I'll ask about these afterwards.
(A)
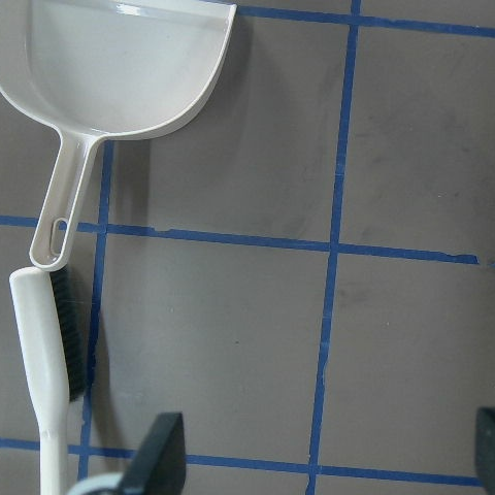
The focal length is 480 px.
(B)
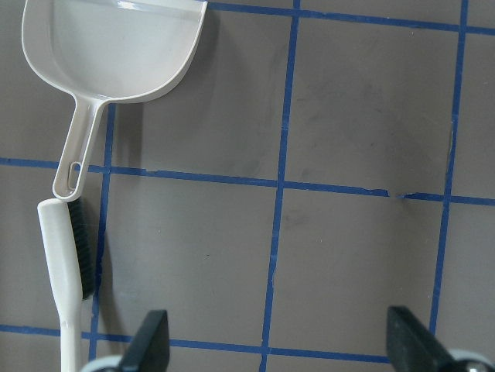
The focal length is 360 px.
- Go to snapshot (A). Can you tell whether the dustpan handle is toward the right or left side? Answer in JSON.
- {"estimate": "left"}
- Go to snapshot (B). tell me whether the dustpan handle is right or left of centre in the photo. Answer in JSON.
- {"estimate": "left"}
